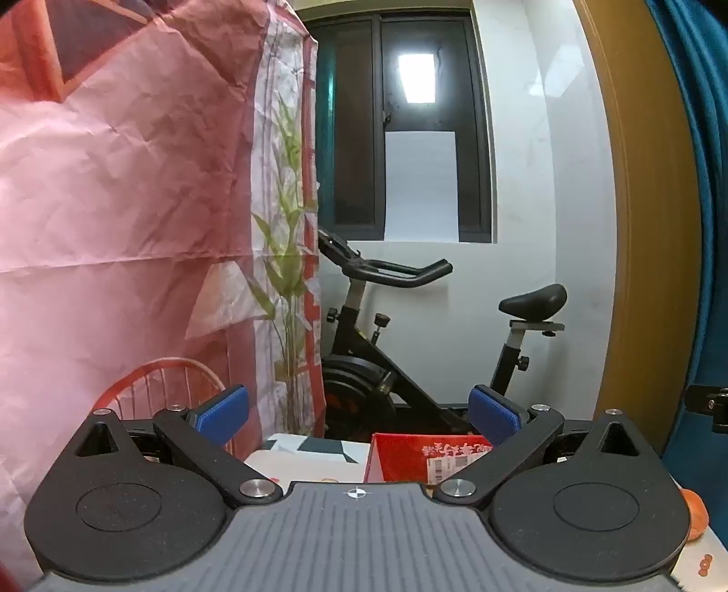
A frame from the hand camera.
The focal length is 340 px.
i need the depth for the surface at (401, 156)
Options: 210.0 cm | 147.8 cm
147.8 cm
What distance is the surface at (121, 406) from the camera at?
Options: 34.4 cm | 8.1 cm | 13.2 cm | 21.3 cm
34.4 cm
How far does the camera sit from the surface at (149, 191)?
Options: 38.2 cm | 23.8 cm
38.2 cm
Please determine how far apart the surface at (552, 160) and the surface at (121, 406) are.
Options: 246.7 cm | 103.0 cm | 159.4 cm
159.4 cm
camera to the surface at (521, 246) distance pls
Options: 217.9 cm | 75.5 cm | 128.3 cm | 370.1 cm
128.3 cm
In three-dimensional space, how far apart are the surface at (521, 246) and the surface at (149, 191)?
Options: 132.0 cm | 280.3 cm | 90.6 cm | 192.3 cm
132.0 cm
